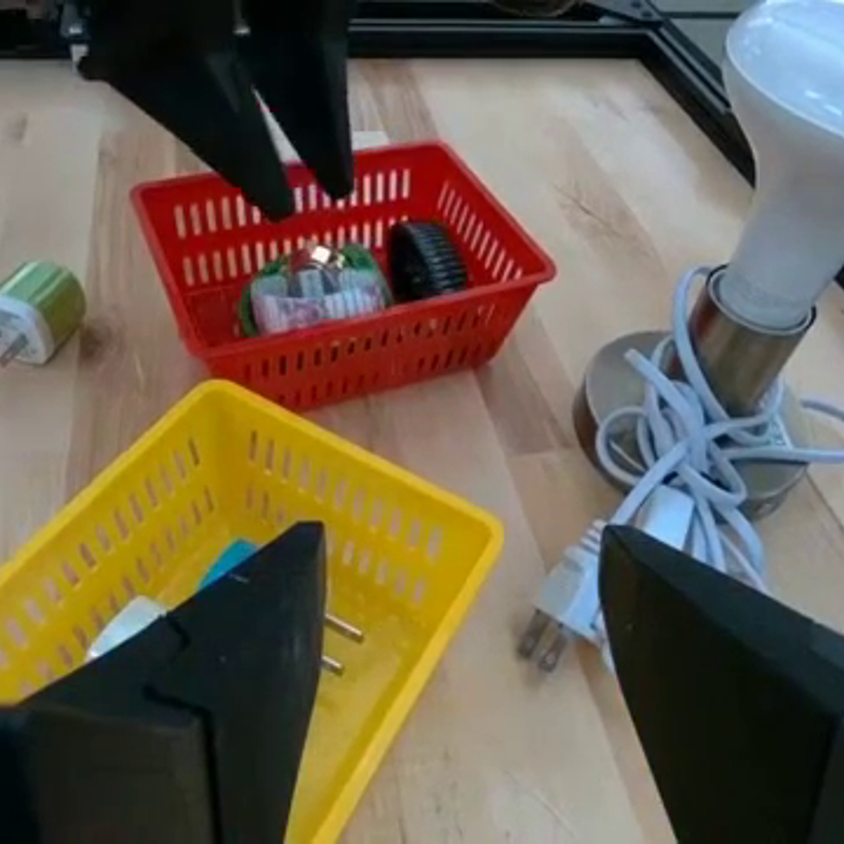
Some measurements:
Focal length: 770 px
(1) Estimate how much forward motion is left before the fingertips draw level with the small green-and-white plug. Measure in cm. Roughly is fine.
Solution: The gripper's remaining advance to be level with the small green-and-white plug is 22 cm.
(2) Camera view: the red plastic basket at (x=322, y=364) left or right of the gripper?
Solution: To reach the red plastic basket, the hand has to go left.
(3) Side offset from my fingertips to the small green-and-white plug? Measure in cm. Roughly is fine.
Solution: The left-right offset of the small green-and-white plug with respect to the end effector is 16 cm left.
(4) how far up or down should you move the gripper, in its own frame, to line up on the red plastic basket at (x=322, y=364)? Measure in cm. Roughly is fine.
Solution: The TCP, moving up or down in the tool frame to center on the red plastic basket at (x=322, y=364), needs to go 3 cm down.
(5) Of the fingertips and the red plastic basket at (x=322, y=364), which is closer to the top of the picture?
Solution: The red plastic basket at (x=322, y=364) is nearer the top of the picture than the fingertips.
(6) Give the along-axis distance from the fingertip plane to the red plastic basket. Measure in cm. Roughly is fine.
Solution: The fingertips would draw level with the red plastic basket after a forward move of 19 cm.
